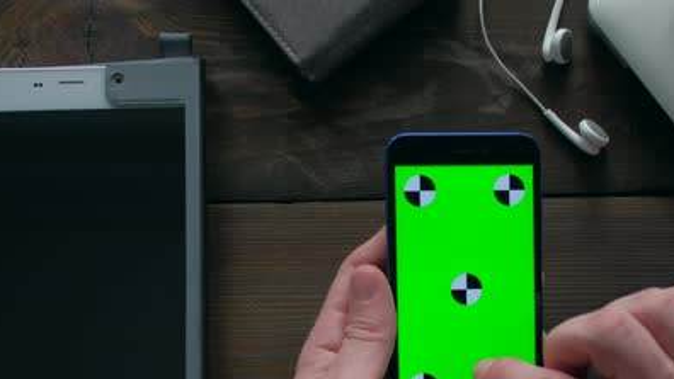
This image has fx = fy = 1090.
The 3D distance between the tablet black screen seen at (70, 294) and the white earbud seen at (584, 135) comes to 25.6cm.
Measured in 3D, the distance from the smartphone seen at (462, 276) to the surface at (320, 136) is 10.6cm.
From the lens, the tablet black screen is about 51.7cm away.
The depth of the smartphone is 49.7cm.
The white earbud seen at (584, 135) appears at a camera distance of 52.8cm.
